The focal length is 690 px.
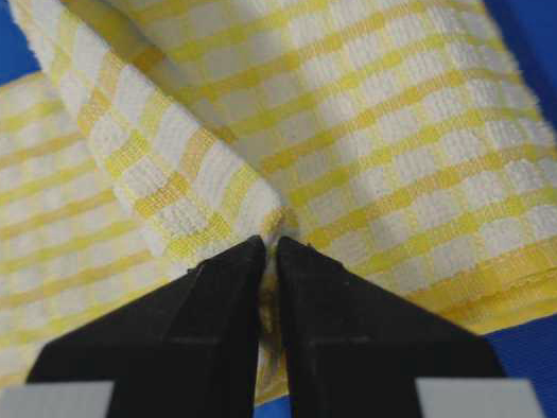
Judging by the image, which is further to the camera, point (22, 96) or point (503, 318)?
point (22, 96)

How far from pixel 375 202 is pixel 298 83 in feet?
0.17

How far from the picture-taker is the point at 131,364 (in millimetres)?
78

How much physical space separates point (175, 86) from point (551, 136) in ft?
0.41

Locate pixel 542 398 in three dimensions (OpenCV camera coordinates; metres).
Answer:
(0.074, 0.053, 0.193)

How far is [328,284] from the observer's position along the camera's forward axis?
11.1 centimetres

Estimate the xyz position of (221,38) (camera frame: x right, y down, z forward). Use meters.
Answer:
(-0.020, -0.061, 0.248)

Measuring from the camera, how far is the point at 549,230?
0.659 ft

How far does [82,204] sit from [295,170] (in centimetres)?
7.7

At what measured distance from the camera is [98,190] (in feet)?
0.80

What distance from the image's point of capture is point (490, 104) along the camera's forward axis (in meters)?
0.22

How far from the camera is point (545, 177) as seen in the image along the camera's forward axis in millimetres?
209

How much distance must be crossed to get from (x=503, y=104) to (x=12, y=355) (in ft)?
0.59

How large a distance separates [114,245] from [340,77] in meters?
0.10

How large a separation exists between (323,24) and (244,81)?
0.03 m

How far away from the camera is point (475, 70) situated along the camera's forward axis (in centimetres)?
22.2

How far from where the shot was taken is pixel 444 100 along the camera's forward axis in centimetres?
22.1

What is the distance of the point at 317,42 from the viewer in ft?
0.79

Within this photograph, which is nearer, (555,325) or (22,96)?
(555,325)

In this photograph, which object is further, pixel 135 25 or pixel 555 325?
pixel 135 25

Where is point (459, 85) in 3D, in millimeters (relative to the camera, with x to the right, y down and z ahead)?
(58, -39, 220)
